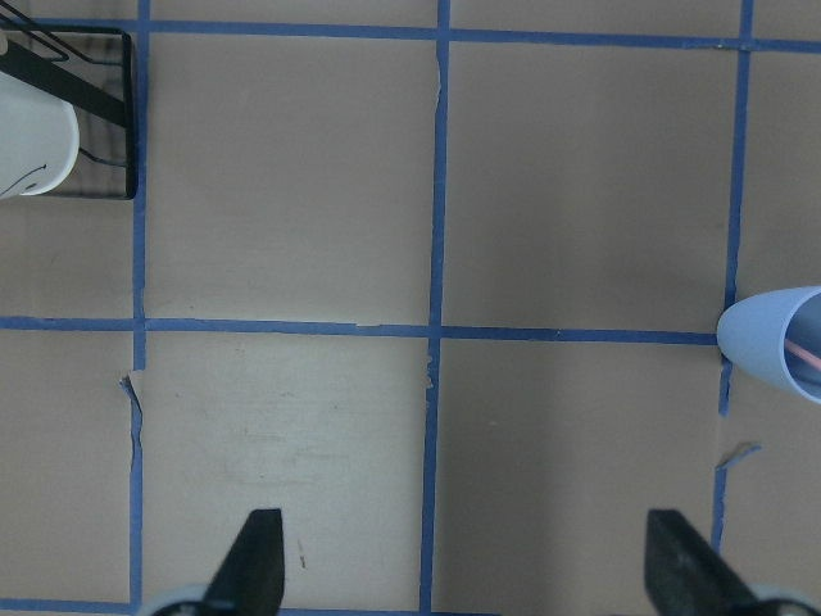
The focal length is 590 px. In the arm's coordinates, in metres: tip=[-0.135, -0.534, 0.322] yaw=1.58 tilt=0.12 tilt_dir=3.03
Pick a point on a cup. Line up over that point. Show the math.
Cup: pixel (41, 131)
Going straight down, the gripper lands at: (427, 383)
Gap right in the picture ≈ -0.238 m
Gap up in the picture ≈ 0.174 m
Picture right, in the arm's axes = (cos(yaw), sin(yaw)) = (cos(1.58), sin(1.58)) = (-0.009, 1.000)
Picture up, in the arm's axes = (-sin(yaw), cos(yaw)) = (-1.000, -0.009)
Move = gap right * picture right + gap up * picture up = -0.238 * (-0.009, 1.000) + 0.174 * (-1.000, -0.009) = (-0.172, -0.240) m
Goal = tip + move = (-0.135, -0.534) + (-0.172, -0.240) = (-0.307, -0.774) m
Length of the move = sqrt((-0.172)^2 + (-0.240)^2) = 0.295 m
Already lined up (within 0.02 m)? 0.295 >= 0.02, so no
